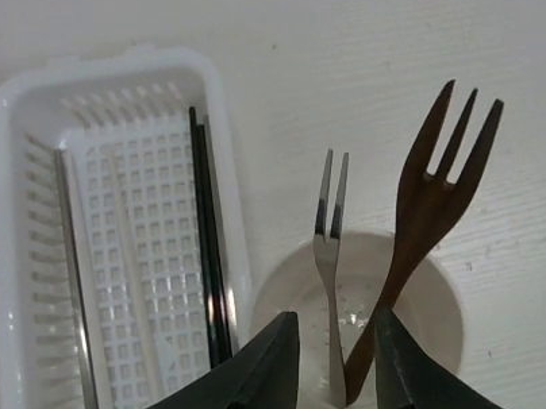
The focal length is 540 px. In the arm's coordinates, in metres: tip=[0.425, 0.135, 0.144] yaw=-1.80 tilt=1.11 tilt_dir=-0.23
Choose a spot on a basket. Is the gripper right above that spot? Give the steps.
Basket: pixel (126, 101)
Going straight down, the gripper lands at: (345, 347)
Error right in the picture: about -0.107 m
Error up in the picture: about 0.120 m
Picture right, in the arm's axes = (cos(yaw), sin(yaw)) = (cos(-1.80), sin(-1.80)) = (-0.227, -0.974)
Picture up, in the arm's axes = (-sin(yaw), cos(yaw)) = (0.974, -0.227)
Move = error right * picture right + error up * picture up = -0.107 * (-0.227, -0.974) + 0.120 * (0.974, -0.227) = (0.141, 0.077) m
New position = tip + move = (0.425, 0.135) + (0.141, 0.077) = (0.566, 0.212) m
Distance to move = sqrt(0.141^2 + 0.077^2) = 0.161 m
Lined up (within 0.02 m)? 0.161 >= 0.02, so no
